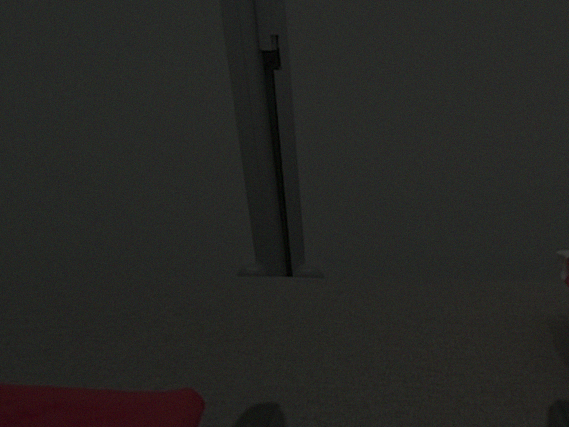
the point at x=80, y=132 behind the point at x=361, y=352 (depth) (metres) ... 0.492
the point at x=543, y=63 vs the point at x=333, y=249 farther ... point at x=333, y=249
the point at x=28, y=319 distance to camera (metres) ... 0.445
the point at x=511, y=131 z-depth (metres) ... 0.750
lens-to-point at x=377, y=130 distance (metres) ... 0.781
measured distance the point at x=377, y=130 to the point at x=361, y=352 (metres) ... 0.457
